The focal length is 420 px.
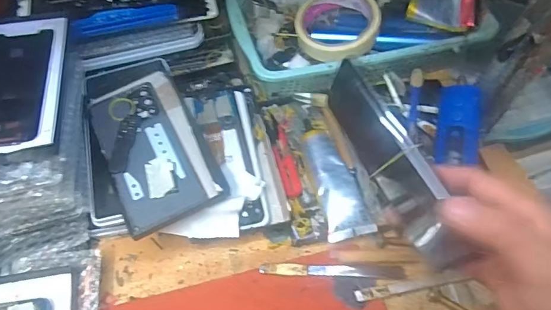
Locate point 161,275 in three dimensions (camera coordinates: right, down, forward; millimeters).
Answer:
(-114, 119, 409)

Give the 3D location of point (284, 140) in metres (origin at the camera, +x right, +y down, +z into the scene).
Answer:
(0.007, -0.017, 0.469)

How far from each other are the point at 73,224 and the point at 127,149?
9.1 cm

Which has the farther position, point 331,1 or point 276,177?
point 331,1

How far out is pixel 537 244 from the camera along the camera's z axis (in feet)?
0.888

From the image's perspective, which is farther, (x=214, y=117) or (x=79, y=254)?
(x=214, y=117)

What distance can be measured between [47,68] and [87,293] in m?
0.207

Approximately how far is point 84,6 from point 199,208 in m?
0.248

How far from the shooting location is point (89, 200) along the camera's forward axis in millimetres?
379

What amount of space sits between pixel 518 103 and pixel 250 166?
0.419 meters

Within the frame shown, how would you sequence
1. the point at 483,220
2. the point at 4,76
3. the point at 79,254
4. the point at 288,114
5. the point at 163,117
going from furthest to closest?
the point at 288,114, the point at 163,117, the point at 79,254, the point at 4,76, the point at 483,220

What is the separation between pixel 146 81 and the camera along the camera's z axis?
44.5 cm

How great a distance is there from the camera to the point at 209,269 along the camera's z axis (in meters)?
0.413

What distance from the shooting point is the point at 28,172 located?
30.0cm

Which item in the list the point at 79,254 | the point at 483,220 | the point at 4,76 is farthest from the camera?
the point at 79,254

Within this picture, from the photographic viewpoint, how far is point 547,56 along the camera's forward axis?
681 mm

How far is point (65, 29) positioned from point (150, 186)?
17.1 cm

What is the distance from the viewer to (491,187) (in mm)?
327

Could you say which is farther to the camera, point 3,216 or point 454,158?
point 454,158

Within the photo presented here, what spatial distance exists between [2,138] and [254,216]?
0.236 meters

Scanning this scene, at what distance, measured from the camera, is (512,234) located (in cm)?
27.3

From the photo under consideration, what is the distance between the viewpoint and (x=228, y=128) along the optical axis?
1.494 feet

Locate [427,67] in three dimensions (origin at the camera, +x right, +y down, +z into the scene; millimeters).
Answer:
(175, -105, 545)
